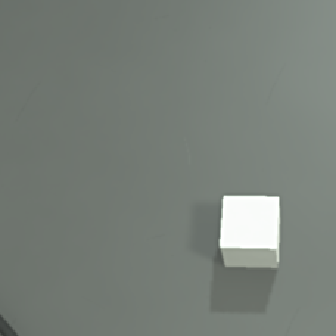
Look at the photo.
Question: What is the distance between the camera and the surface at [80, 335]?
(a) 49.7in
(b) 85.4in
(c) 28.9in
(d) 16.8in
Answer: (d) 16.8in

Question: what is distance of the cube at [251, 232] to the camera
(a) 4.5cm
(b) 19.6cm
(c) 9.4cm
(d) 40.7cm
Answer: (d) 40.7cm

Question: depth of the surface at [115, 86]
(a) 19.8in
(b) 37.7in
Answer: (a) 19.8in

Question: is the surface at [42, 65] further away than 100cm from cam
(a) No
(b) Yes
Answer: (a) No

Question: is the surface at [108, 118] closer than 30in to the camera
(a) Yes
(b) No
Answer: (a) Yes

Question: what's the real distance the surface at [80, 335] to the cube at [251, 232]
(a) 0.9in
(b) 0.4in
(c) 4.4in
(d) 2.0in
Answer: (c) 4.4in

